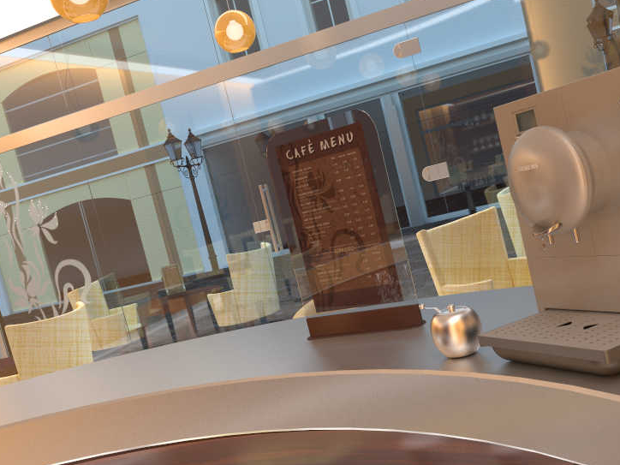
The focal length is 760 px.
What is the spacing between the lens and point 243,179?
669cm

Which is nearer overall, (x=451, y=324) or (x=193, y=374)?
(x=451, y=324)

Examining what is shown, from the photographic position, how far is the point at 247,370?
1376 millimetres

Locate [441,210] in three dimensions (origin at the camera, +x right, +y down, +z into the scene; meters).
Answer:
(1.06, -0.18, 6.13)

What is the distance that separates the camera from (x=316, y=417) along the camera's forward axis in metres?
1.25

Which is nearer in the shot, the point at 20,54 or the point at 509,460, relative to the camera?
the point at 509,460

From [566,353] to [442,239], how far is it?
3.92 m

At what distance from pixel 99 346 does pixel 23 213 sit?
60.0 inches

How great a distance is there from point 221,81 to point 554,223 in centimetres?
594

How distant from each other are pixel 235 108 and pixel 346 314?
5.33 metres

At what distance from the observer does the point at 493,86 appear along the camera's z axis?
5860mm

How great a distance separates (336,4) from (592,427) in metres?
5.74

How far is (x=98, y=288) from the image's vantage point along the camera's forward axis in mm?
7378

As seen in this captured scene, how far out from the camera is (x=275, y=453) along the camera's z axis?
152 cm

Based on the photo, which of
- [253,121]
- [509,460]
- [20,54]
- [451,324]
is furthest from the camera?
[20,54]

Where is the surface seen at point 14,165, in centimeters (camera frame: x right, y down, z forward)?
(-292, -66, 752)

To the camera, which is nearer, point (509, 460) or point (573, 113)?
point (573, 113)

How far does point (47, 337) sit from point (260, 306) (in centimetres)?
216

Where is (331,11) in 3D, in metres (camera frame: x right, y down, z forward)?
(0.18, -1.79, 6.22)

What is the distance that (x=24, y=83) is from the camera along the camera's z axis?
7.34 m

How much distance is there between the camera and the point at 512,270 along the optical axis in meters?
4.79

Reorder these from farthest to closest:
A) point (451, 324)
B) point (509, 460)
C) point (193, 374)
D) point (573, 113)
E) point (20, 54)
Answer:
point (20, 54) > point (193, 374) > point (509, 460) > point (451, 324) > point (573, 113)

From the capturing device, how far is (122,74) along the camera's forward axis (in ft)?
22.8
